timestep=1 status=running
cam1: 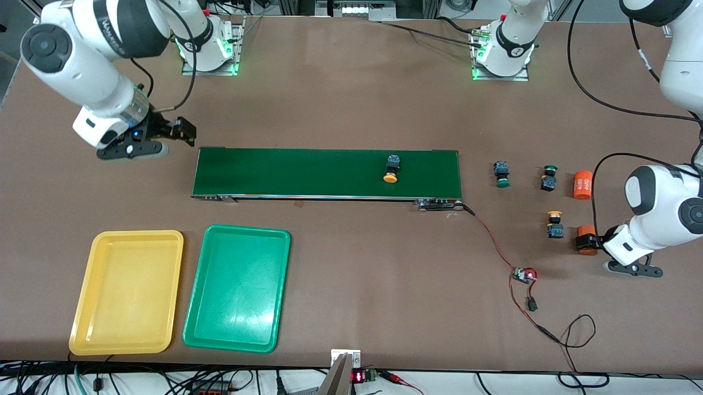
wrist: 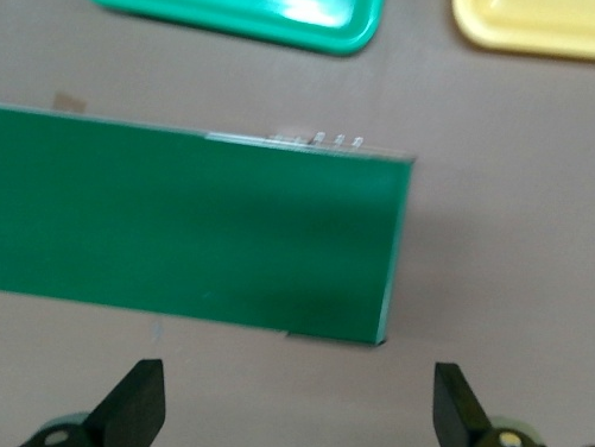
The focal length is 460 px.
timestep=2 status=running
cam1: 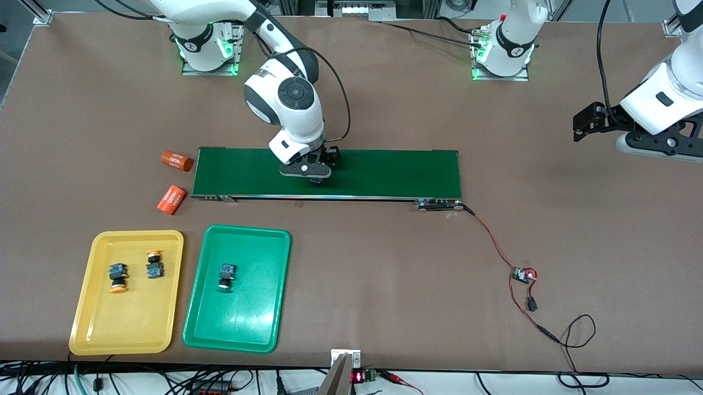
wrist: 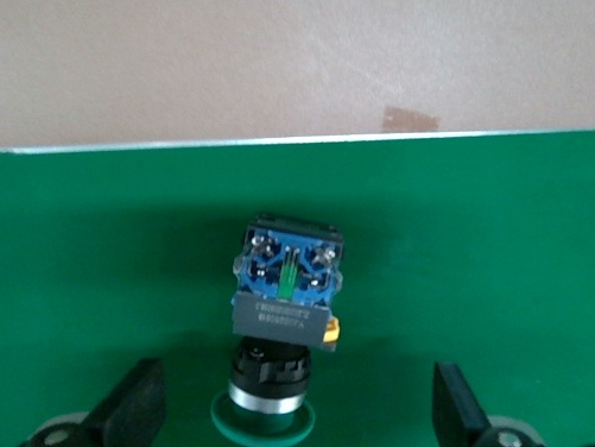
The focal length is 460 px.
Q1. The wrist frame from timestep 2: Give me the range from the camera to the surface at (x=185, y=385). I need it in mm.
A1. 192

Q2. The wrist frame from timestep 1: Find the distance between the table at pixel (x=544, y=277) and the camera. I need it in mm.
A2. 410

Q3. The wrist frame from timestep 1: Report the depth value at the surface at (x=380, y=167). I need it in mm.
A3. 339

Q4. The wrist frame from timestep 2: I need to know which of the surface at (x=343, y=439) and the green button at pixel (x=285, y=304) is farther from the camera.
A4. surface at (x=343, y=439)

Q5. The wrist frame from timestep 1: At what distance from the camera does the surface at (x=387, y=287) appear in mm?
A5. 363

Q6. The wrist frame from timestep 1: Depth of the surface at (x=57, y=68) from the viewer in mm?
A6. 421

